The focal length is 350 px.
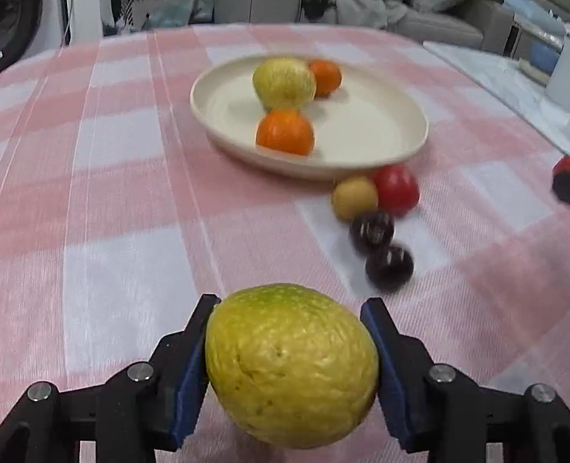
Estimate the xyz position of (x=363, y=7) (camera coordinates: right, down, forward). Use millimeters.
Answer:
(283, -812, 1077)

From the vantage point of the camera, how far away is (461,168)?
27.4 cm

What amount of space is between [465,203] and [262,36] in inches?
14.85

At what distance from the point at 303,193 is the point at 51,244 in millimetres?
165

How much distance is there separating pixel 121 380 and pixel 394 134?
281 millimetres

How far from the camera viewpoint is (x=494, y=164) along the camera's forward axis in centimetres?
28.6

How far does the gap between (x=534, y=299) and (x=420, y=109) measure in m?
0.18

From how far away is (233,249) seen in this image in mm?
194

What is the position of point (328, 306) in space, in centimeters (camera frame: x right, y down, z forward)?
(1.2, 2.1, 9.6)

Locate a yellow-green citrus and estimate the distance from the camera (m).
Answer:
(291, 364), 0.080 m

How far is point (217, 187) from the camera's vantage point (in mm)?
226

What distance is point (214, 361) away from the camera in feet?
0.29

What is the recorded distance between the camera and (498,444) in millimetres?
124

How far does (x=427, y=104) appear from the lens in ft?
1.16

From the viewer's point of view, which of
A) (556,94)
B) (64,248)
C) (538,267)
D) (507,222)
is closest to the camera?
(64,248)

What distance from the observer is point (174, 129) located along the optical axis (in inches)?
10.53

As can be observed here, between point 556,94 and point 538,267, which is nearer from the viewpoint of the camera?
point 538,267

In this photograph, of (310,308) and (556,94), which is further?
(556,94)
